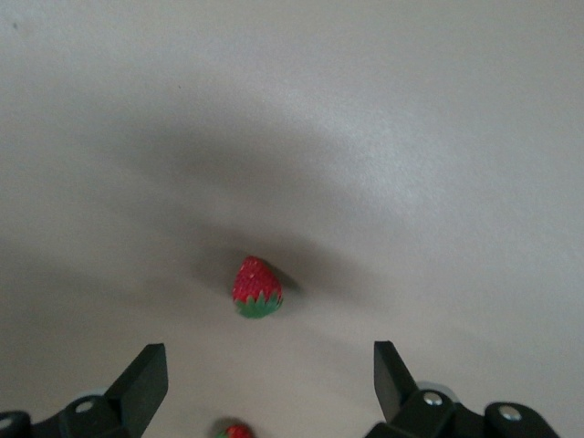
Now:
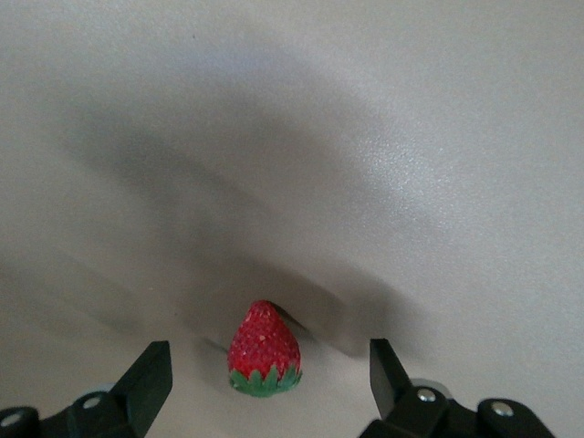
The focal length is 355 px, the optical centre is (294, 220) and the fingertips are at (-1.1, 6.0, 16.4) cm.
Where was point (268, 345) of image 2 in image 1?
[256, 279]
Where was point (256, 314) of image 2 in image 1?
[247, 263]
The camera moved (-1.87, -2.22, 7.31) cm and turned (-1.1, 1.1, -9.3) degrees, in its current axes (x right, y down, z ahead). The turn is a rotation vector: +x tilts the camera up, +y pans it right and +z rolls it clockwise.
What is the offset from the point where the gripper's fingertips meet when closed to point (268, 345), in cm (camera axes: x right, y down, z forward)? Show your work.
Match in image 1: (256, 279)
Lens distortion: small
With the camera's turn undone = (256, 279) rotated by (1.1, -1.1, 9.3) degrees = (241, 265)
Shift in y = 265 - 345 = -80 px
Pixels from centre = 265 - 220 = 45 px
Depth = (focal length × move down - pixels from centre × move ahead) / shift = (355 × (-2.22) - 45 × 7.31) / (-80) = (-788.1 - 328.95) / (-80) = -1117.05 / (-80) = 14.0 cm
Right of the camera = (x - centre x) × depth / focal length = (268 - 294) × 14.0 / 355 = -1.0 cm
Down from the camera = (y - centre y) × depth / focal length = (345 - 220) × 14.0 / 355 = 4.9 cm
Offset = (right, down, depth) - fingertips = (-1.0, 4.9, 14.0) - (-1.1, 6.0, 16.4) = (0.1, -1.1, -2.4) cm
Would the fingertips close on that exact spot? maybe
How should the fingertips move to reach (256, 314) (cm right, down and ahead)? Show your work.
Match in image 1: (247, 263)
Lens distortion: small
With the camera's turn undone = (247, 263) rotated by (1.1, -1.1, 9.3) degrees = (234, 248)
Shift in y = 248 - 314 = -66 px
Pixels from centre = 248 - 220 = 28 px
Depth = (focal length × move down - pixels from centre × move ahead) / shift = (355 × (-2.22) - 28 × 7.31) / (-66) = (-788.1 - 204.68) / (-66) = -992.78 / (-66) = 15.0 cm
Right of the camera = (x - centre x) × depth / focal length = (256 - 294) × 15.0 / 355 = -1.6 cm
Down from the camera = (y - centre y) × depth / focal length = (314 - 220) × 15.0 / 355 = 4.0 cm
Offset = (right, down, depth) - fingertips = (-1.6, 4.0, 15.0) - (-1.1, 6.0, 16.4) = (-0.5, -2.0, -1.4) cm
Would the fingertips close on that exact spot? no
